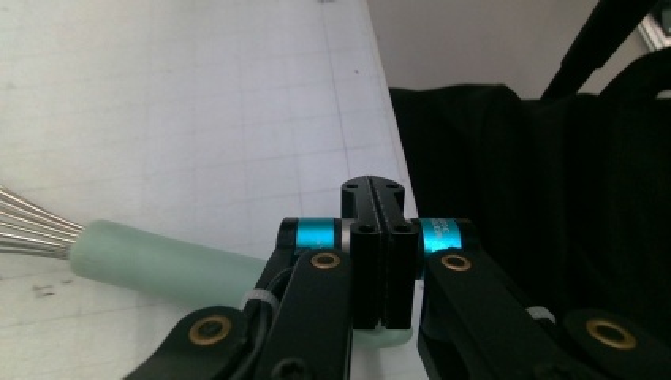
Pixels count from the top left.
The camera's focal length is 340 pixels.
- the pale green handle at <159, 265> distance from lens (millimeters): 125
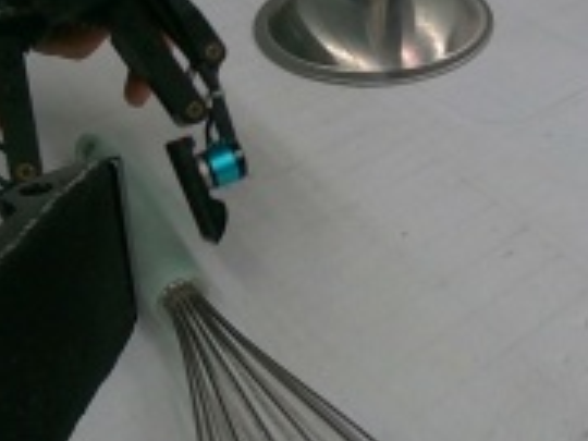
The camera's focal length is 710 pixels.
- the surface at <351, 145> distance from lens (millimeters): 344
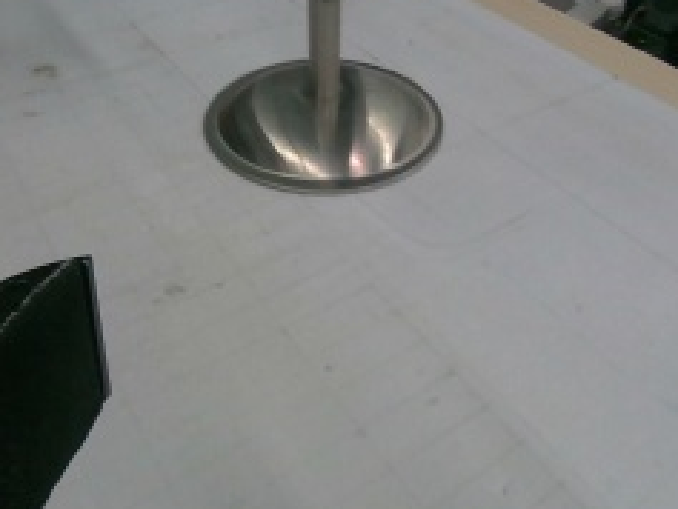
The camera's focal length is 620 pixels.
- the surface at <659, 384> distance from lens (millimeters): 256
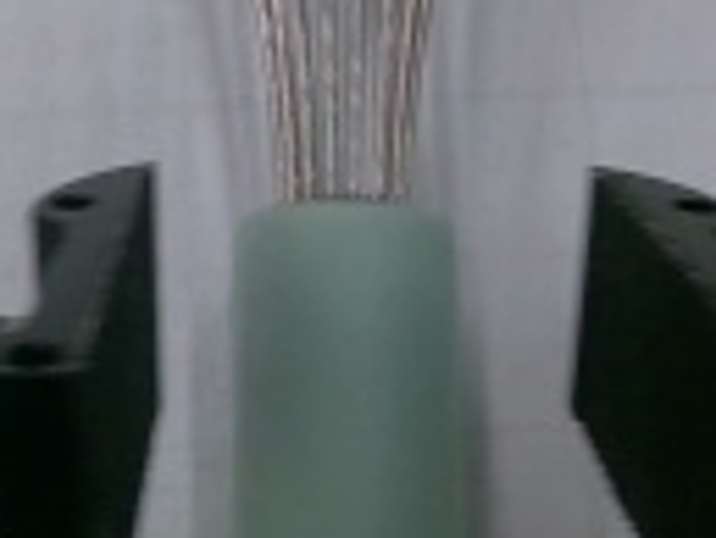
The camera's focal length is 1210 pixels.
- the pale green handle at <346, 485> distance from lens (millimeters): 89
